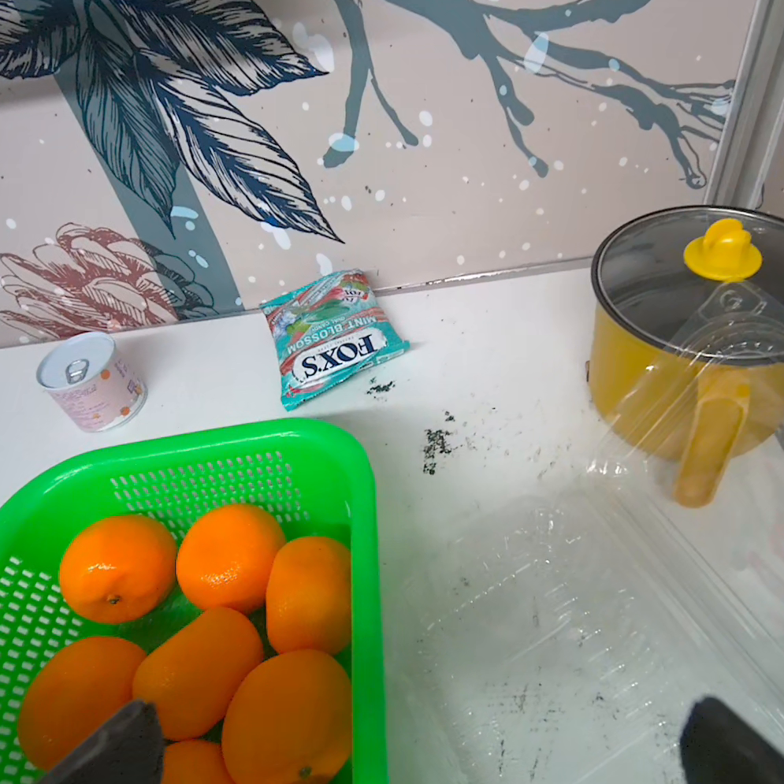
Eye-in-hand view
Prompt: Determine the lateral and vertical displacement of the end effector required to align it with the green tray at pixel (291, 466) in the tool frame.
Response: left 0.099 metres / down 0.114 metres

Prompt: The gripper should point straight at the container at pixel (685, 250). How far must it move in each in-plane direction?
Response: right 0.189 metres / up 0.021 metres

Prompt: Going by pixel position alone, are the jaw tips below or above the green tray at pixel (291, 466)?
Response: below

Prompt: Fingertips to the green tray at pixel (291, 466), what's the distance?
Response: 0.314 metres

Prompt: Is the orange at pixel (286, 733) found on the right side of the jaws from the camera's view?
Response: no

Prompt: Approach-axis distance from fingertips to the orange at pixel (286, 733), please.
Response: 0.118 metres

